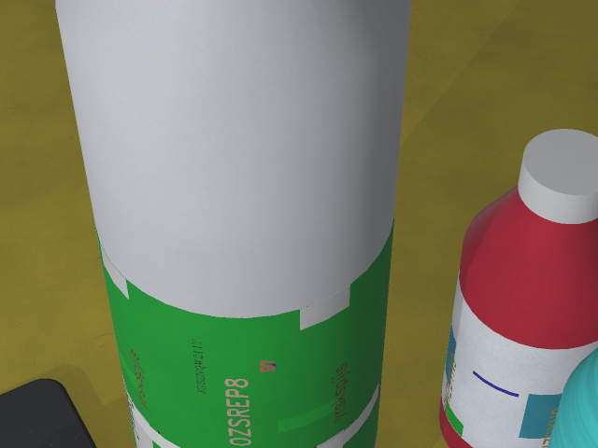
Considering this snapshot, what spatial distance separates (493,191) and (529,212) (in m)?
0.187

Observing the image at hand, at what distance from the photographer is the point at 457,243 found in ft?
1.828

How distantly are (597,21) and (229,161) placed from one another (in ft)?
1.413

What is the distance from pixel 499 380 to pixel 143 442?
0.410 feet

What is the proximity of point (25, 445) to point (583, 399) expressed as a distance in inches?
9.50

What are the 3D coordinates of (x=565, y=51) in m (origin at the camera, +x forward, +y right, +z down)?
(0.650, 0.141, -0.091)

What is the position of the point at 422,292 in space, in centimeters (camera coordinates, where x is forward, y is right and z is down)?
(53.8, 5.4, 3.0)

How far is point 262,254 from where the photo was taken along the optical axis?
31.3 centimetres

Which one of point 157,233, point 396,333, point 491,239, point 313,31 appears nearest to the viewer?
point 313,31

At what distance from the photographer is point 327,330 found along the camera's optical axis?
346 millimetres

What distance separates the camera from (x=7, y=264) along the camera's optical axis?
0.549 meters

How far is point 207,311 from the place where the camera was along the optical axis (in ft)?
1.083

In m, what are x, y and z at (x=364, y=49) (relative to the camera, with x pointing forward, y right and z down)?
(0.282, 0.015, -0.040)

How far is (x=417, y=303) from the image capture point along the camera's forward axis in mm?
533

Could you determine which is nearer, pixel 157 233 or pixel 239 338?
pixel 157 233

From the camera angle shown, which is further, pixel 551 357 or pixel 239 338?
pixel 551 357

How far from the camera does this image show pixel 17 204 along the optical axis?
0.574m

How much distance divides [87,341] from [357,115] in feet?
0.856

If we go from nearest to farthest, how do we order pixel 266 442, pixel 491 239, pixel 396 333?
1. pixel 266 442
2. pixel 491 239
3. pixel 396 333

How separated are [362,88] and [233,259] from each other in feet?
0.190

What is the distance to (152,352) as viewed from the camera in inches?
14.05

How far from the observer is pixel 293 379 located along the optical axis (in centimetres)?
35.6

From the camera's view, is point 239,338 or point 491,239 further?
point 491,239
